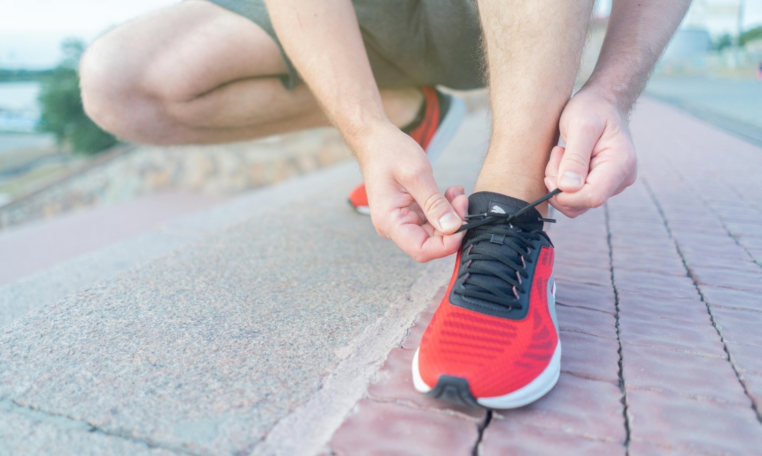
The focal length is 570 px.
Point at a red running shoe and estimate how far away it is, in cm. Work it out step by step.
Pixel: (495, 313)
Endpoints: (479, 405), (515, 199)
Apparent size = sqrt((515 - 479)^2 + (405 - 199)^2) = 209 px
Actual size: about 16.5 cm
Depth = focal length * actual size / apparent size = 570 * 16.5 / 209 = 45.0 cm
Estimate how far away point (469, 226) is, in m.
0.494
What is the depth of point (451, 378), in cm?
40.4
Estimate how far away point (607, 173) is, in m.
0.460
